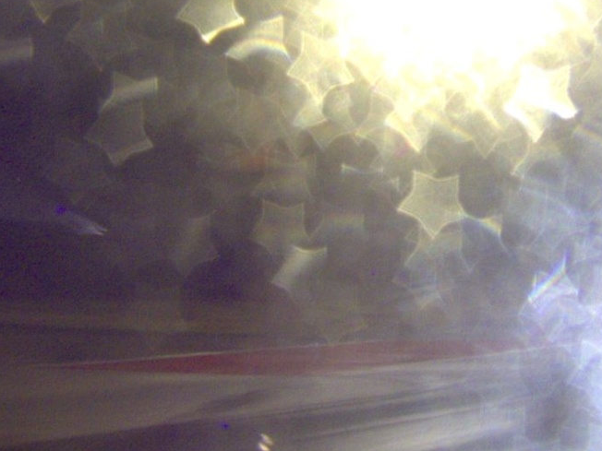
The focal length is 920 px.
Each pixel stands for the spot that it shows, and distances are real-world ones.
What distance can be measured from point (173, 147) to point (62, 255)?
13.2ft

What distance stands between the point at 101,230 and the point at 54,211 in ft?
5.30

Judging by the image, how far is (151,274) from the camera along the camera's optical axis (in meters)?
26.2

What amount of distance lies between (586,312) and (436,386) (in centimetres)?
1284

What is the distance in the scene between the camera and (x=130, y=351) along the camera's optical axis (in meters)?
14.3

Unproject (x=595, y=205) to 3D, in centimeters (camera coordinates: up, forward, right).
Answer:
(106, 5092, 1635)

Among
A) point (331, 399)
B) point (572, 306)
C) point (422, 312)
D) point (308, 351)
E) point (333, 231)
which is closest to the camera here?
point (331, 399)

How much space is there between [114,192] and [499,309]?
10.7 meters

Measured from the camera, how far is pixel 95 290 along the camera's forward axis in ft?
82.7

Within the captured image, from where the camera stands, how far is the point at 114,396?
9.50 metres

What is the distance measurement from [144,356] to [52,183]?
1080cm

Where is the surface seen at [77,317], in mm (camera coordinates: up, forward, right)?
(-1916, 19647, -4805)

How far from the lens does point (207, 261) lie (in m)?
23.2

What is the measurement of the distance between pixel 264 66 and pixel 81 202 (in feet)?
59.1

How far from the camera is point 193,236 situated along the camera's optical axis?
82.6ft

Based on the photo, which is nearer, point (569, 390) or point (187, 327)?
point (569, 390)

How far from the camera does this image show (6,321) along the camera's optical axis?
62.7ft

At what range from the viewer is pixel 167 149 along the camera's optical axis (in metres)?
23.6

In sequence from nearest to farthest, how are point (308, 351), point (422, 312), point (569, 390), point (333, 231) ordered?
point (569, 390) → point (308, 351) → point (422, 312) → point (333, 231)

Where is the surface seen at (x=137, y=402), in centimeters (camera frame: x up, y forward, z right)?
(-171, 914, -164)

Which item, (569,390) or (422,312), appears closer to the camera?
(569,390)

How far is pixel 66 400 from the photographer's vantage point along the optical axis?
363 inches
